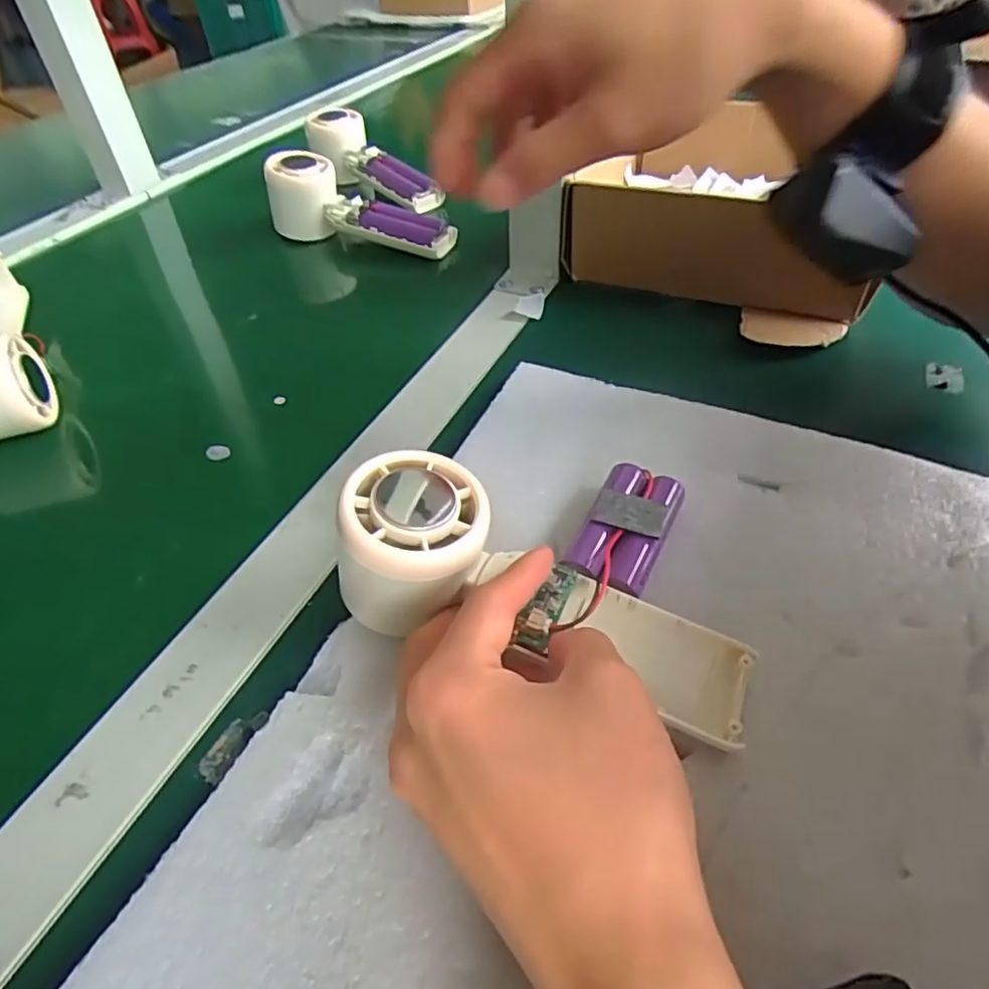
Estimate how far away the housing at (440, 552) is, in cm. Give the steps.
Edge pixels: (336, 508), (754, 654)
True size ≈ 16.8 cm
Apparent size = √((754 − 336)² + (654 − 508)²) = 443 px
Focal length ≈ 630 px
Distance from the camera = focal length × true size / apparent size = 630 × 16.8 / 443 = 23.9 cm
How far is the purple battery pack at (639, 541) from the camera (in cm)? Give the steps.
Edge pixels: (645, 470), (596, 580)
True size ≈ 5.3 cm
Apparent size = √((645 − 596)² + (580 − 470)²) = 120 px
Distance from the camera = focal length × true size / apparent size = 630 × 5.3 / 120 = 27.8 cm
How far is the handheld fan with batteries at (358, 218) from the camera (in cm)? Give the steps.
Edge pixels: (268, 202), (457, 229)
True size ≈ 15.6 cm
Apparent size = √((457 − 268)² + (229 − 202)²) = 191 px
Distance from the camera = focal length × true size / apparent size = 630 × 15.6 / 191 = 51.5 cm
